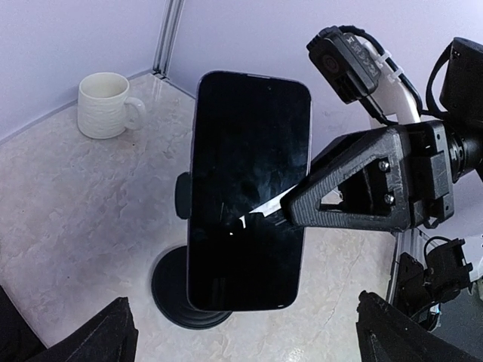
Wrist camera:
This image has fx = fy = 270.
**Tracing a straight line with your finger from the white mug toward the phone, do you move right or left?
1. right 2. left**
1

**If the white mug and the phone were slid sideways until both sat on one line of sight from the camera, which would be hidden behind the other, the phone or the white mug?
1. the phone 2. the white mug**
2

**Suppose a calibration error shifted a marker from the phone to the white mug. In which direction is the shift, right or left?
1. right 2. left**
2

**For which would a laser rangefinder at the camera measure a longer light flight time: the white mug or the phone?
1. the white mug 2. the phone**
1

